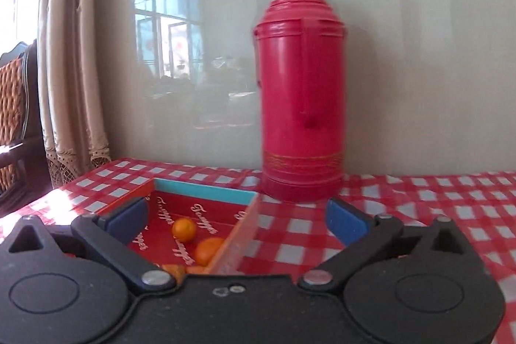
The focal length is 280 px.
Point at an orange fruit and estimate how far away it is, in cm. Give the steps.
Position in the image: (184, 229)
Endpoints: (175, 220), (193, 239)
Apparent size = sqrt((193 - 175)^2 + (239 - 220)^2) = 26 px
Actual size: about 3.3 cm
Depth = focal length * actual size / apparent size = 280 * 3.3 / 26 = 35.5 cm
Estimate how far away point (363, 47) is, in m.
0.480
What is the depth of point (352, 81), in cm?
50.4
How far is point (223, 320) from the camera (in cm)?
4.4
